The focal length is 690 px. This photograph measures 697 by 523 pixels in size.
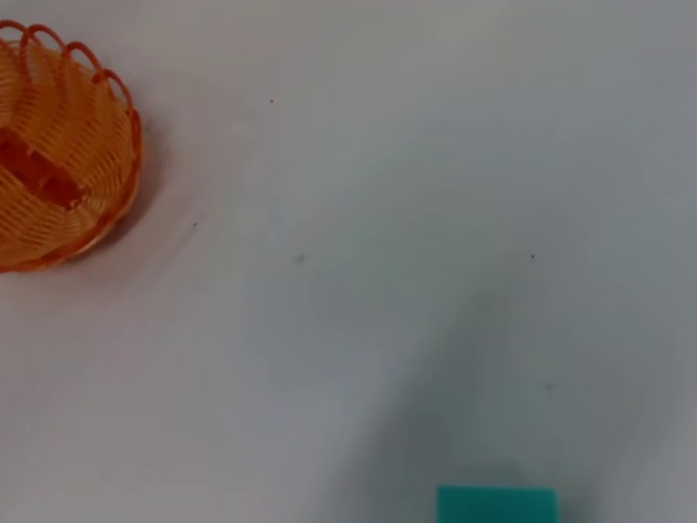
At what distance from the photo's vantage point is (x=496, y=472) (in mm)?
291

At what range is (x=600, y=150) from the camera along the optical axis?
319 millimetres

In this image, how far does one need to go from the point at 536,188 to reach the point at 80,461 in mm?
236

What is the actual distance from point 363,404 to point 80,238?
0.478 ft

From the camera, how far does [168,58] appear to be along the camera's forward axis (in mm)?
342

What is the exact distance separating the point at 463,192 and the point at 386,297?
2.37 inches

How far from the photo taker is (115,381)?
30.8 cm

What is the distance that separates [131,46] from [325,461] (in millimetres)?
223

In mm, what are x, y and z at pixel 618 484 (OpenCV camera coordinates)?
(110, 91, 288)

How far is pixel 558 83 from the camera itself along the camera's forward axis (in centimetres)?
32.7

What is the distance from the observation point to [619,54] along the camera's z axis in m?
0.329

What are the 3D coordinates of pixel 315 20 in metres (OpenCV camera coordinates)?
(-0.016, -0.120, 0.343)

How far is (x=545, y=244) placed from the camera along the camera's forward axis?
0.311m

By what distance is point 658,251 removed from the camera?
0.308m

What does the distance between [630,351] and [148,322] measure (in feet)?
0.695

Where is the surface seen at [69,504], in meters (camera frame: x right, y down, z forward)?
(-0.120, 0.104, 0.297)

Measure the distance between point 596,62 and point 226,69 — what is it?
177 millimetres

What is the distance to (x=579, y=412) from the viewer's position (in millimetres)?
295
